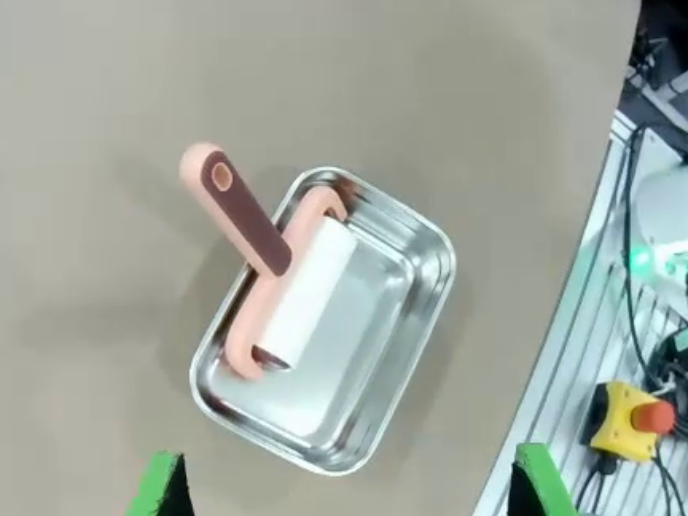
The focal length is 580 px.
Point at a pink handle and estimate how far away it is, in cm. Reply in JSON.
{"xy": [209, 174], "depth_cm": 26.3}
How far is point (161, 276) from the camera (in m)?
0.390
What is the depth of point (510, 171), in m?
0.488
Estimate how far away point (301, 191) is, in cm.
37.5
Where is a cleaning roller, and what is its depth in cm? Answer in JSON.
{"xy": [298, 261], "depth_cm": 36.6}
